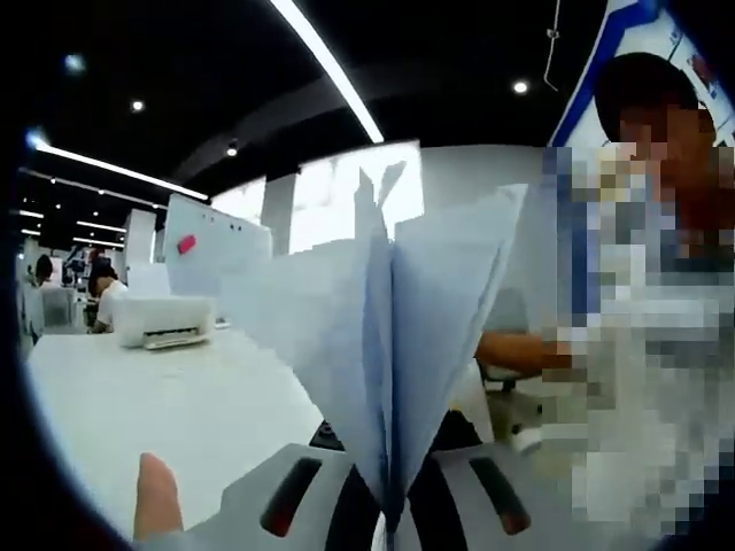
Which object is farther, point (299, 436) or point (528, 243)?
point (528, 243)

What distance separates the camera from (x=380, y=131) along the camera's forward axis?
246.0 centimetres

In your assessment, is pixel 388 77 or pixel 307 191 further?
pixel 307 191

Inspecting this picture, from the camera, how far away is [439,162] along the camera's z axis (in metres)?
2.595

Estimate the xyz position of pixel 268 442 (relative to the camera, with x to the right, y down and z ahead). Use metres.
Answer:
(-0.143, 0.198, 0.213)

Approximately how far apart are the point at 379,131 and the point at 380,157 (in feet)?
1.561

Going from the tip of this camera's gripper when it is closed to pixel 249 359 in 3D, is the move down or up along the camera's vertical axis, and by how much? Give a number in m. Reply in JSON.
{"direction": "down", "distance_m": 0.163}

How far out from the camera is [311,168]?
3215 mm

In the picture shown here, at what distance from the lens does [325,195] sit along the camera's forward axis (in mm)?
3071

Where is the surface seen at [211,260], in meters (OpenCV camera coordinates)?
(-0.958, -0.095, 1.064)

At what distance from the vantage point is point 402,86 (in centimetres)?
189.6

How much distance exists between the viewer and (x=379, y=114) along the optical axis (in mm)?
2356

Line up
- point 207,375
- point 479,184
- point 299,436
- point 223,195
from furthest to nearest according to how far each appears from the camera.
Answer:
point 223,195, point 479,184, point 207,375, point 299,436

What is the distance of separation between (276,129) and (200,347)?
9.559 ft

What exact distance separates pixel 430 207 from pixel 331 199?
133.0cm

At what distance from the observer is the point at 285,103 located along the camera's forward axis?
1.989m

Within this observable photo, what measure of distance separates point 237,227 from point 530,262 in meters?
2.515

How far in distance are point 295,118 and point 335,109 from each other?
1.667ft

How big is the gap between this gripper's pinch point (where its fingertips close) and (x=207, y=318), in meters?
0.875

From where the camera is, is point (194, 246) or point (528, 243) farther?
point (528, 243)

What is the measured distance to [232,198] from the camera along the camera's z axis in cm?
367.2

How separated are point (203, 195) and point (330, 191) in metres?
3.094

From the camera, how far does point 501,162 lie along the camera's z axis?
92.56 inches

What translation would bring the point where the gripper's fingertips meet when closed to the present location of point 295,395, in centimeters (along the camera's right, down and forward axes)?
(-15.7, 15.6, 24.0)

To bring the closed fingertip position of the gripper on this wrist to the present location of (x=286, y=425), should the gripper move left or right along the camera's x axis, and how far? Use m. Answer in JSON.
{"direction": "left", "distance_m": 0.134}

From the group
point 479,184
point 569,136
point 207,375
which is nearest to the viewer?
point 207,375

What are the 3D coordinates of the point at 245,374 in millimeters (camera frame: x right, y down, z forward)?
(-304, 208, 422)
